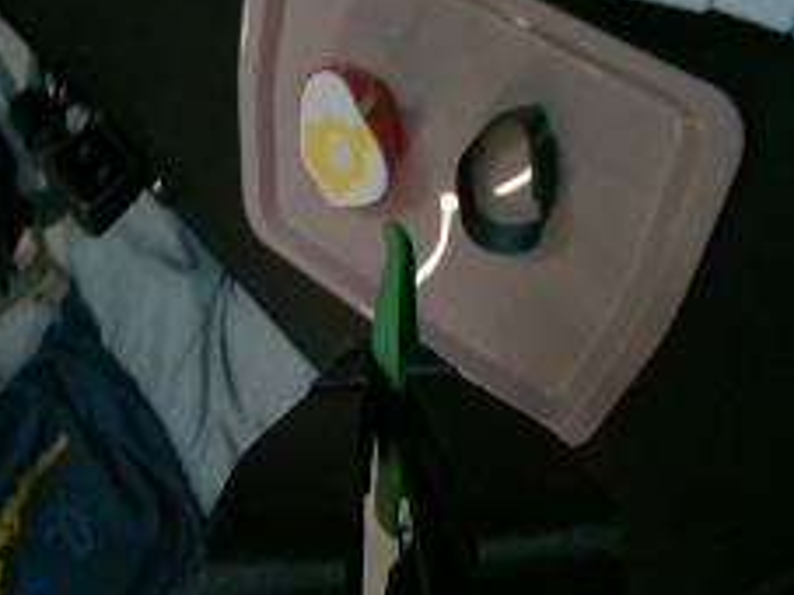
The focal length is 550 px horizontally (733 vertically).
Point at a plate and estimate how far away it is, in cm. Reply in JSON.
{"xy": [648, 152], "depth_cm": 21.6}
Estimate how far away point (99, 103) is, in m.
0.41
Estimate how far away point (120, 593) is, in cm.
61.7
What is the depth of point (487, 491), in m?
0.08
